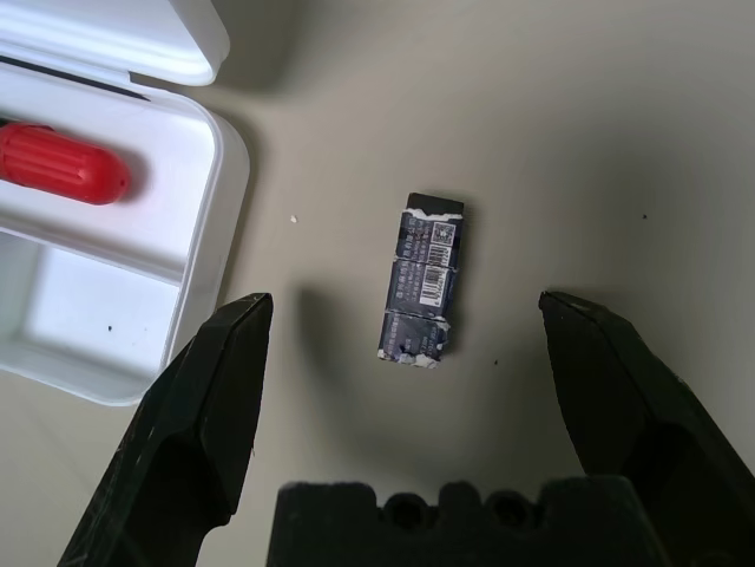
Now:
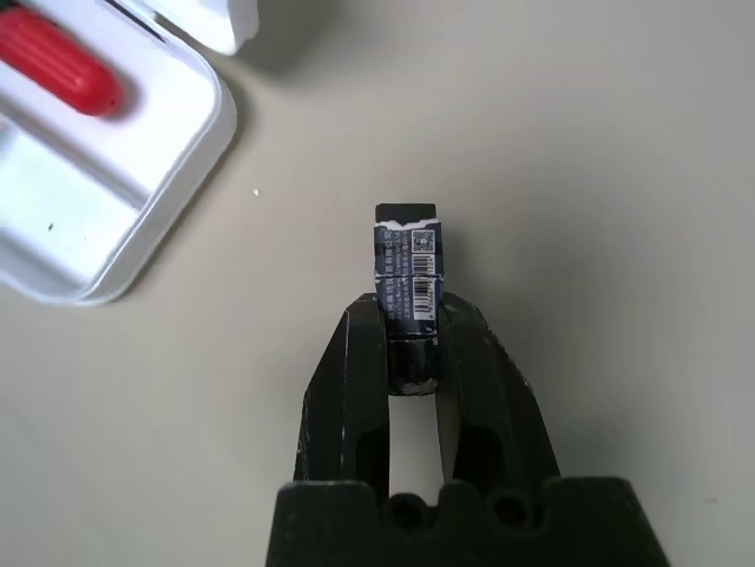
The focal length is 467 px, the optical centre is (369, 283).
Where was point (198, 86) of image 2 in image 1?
[196, 132]
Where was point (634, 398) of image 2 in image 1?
out of view
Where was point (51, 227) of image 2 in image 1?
[110, 328]
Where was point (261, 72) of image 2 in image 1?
[254, 92]
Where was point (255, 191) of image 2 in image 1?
[292, 218]
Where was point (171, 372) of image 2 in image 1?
[271, 439]
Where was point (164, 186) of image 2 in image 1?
[196, 247]
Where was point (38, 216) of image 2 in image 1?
[94, 322]
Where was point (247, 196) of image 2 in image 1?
[284, 227]
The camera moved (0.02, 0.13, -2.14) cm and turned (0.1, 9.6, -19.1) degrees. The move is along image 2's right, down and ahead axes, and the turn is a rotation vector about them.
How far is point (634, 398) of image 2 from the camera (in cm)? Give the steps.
In image 1: out of view, so can't triangulate
Estimated depth ≈ 15.6 cm
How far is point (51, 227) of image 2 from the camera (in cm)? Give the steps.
In image 1: (110, 328)
Lens distortion: small
Corrected for the turn = (110, 328) rotated by (-0.1, -9.6, 19.1) degrees = (-3, 223)
Disparity in x = -3 − 51 = -54 px
Pixels from centre = -3 − 369 = -372 px
Depth = (focal length × move right − pixels from centre × move ahead) / disparity = (467 × 0.02 − (-372) × (-2.14)) / (-54) = (9.34 − 796.08) / (-54) = -786.74 / (-54) = 14.6 cm
